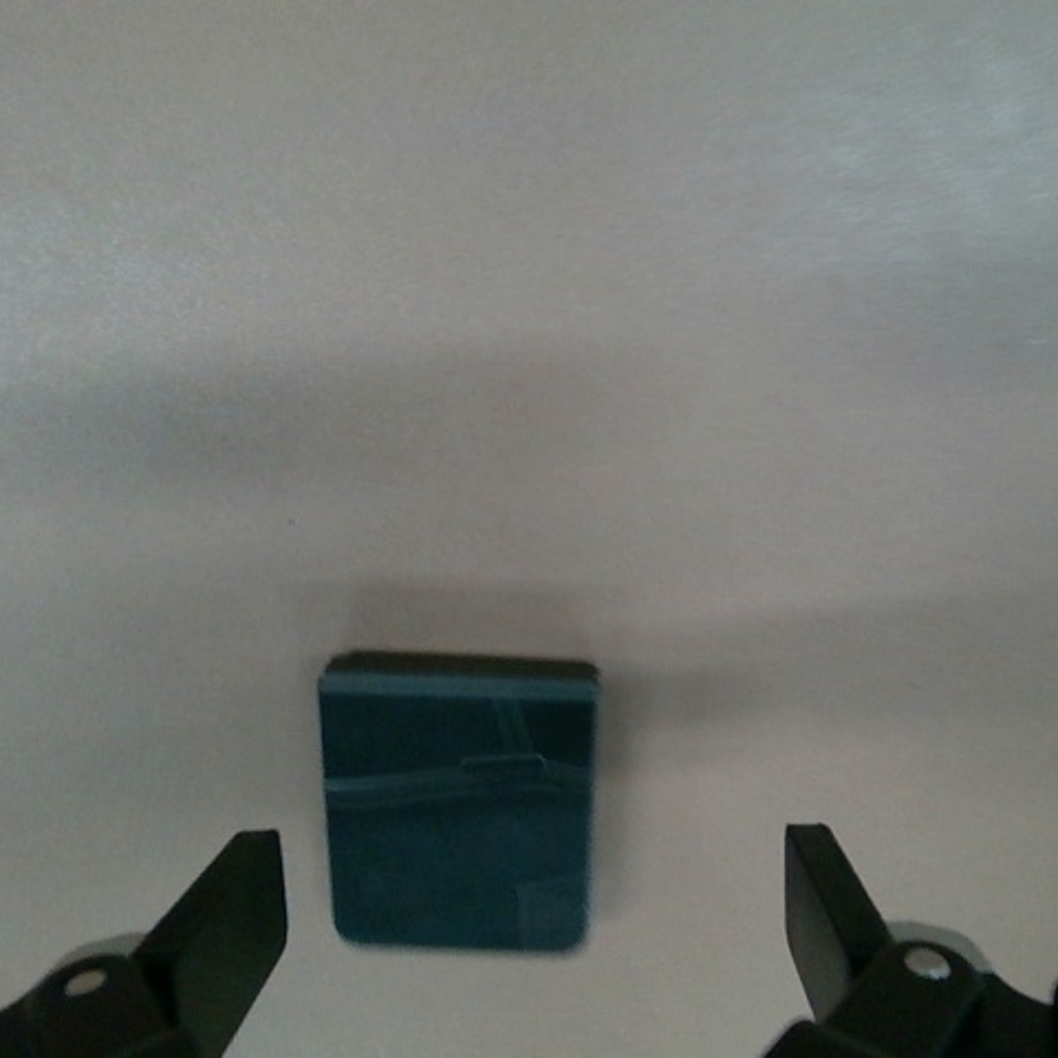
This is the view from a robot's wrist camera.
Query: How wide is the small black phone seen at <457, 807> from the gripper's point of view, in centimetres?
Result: Around 6.9 cm, I'd say.
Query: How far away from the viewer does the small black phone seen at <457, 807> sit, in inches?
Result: Approximately 8.7 in.
